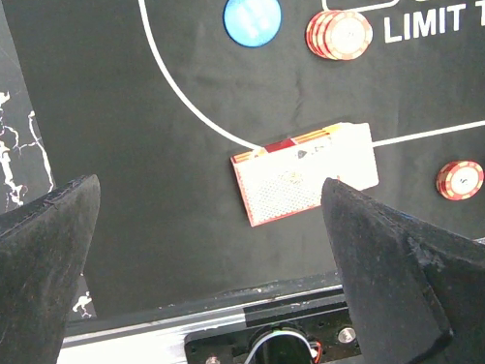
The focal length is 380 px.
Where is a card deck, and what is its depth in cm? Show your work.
Position in the image: (305, 183)
Edge pixels: (240, 192), (373, 150)
Span in pixels = sqrt((373 - 240)**2 + (192 - 150)**2) = 139 px
Physical span ~ 12.8 cm
Depth = focal length * physical span / span in pixels = 380 * 12.8 / 139 = 35.0 cm
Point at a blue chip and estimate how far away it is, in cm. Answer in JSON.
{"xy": [252, 15], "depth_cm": 31.8}
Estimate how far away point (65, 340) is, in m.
0.39
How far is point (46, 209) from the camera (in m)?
0.11
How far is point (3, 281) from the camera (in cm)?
8.3
